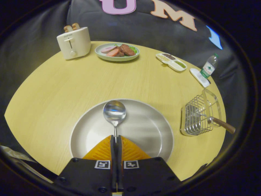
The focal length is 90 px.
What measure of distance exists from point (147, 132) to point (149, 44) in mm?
646

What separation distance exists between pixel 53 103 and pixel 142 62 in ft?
1.282

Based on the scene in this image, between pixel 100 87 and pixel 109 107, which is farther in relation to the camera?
pixel 100 87

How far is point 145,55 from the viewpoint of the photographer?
0.433 metres

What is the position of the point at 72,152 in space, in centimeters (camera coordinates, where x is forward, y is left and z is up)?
(11.2, 10.5, -12.1)

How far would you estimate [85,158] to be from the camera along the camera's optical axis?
0.209 feet

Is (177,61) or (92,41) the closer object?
(177,61)

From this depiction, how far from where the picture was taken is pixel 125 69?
1.050ft

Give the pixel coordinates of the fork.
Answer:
(223, 124)

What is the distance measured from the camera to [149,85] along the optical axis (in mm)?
287

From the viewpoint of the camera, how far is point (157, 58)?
1.340ft

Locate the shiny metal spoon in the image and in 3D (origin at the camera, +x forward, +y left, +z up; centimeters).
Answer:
(114, 112), at (17.9, 3.2, -3.4)

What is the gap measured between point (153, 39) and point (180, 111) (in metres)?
0.567

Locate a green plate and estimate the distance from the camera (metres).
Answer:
(116, 56), 0.341 metres

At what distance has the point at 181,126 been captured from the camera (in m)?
0.202

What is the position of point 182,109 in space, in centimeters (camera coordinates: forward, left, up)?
(23.9, -16.1, -3.8)

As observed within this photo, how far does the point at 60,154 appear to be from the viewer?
0.390 feet

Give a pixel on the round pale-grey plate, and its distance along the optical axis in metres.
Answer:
[158, 130], 0.190 metres

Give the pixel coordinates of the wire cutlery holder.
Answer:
[198,117]

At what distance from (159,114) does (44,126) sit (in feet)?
1.038

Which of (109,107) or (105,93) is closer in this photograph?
(109,107)

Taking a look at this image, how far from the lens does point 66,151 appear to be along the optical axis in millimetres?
130
